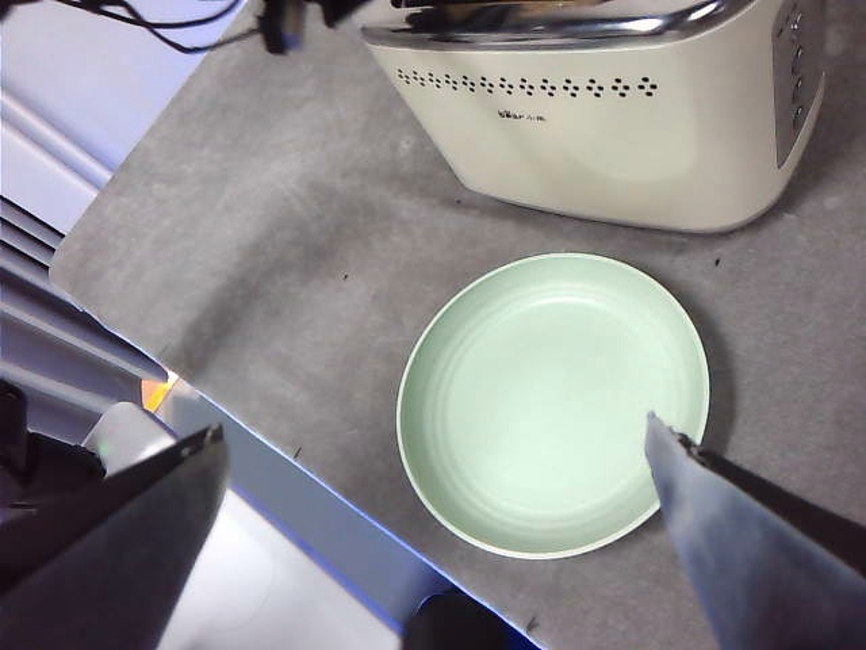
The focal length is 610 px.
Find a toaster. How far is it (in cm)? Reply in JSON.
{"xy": [654, 114], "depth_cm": 31.2}
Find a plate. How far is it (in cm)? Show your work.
Location: (536, 375)
Edge pixels: (466, 539), (634, 268)
Size in the image = √((634 − 466)² + (539 − 268)²) = 319 px
Physical size ≈ 20.0 cm
Depth = focal length × physical size ÷ size in the image = 610 × 20.0 ÷ 319 = 38.2 cm
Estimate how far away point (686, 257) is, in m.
0.409
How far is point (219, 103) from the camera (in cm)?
79.4
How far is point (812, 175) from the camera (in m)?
0.395
